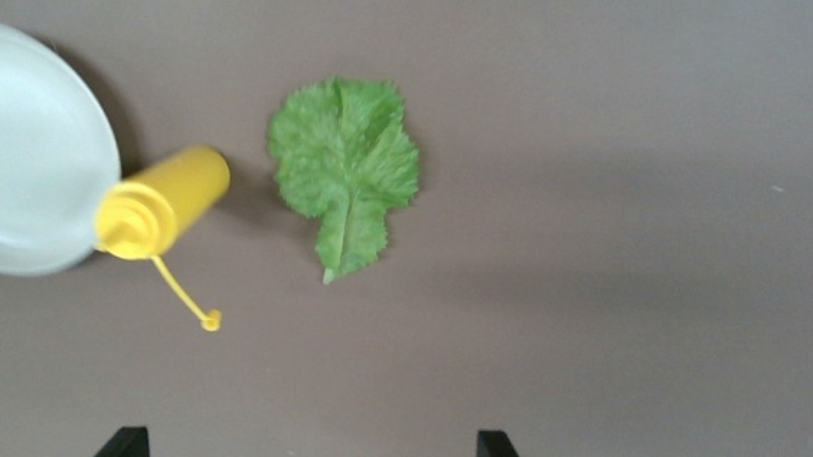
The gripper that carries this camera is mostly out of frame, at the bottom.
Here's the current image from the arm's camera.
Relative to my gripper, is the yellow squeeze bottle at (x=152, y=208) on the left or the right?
left
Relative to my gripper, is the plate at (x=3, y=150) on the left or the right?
left
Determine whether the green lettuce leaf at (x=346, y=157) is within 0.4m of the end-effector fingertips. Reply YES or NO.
YES
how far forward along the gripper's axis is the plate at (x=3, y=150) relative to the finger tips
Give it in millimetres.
309mm
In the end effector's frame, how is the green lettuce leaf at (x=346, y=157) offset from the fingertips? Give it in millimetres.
7mm right / 92mm up / 280mm forward
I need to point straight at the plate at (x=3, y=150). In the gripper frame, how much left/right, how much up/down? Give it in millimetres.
277mm left / 99mm up
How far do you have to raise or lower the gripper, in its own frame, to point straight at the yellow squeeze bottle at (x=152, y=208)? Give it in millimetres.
59mm up
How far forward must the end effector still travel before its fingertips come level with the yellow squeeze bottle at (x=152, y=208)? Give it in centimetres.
16.6cm
